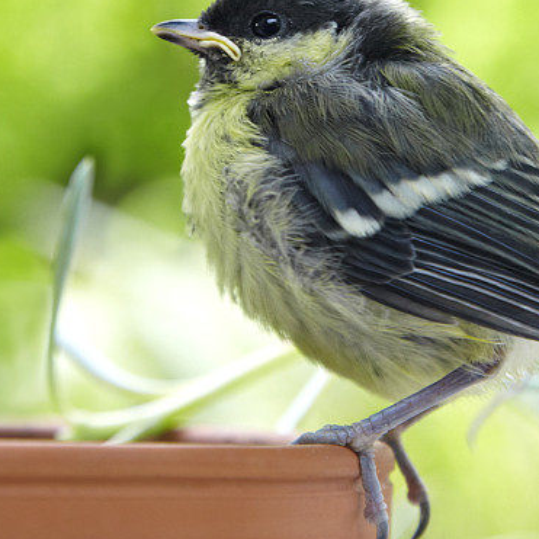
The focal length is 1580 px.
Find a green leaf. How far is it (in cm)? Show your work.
Location: (67, 253)
Opposite edges: (55, 404), (87, 157)
Span in the image = √((87 - 55)² + (404 - 157)²) = 249 px
Actual span ≈ 3.4 cm
Distance from the camera = focal length × actual span / span in the image = 1580 × 3.4 / 249 = 21.6 cm
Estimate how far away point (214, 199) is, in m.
0.22
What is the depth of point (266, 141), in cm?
22.2
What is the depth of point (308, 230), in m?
0.21
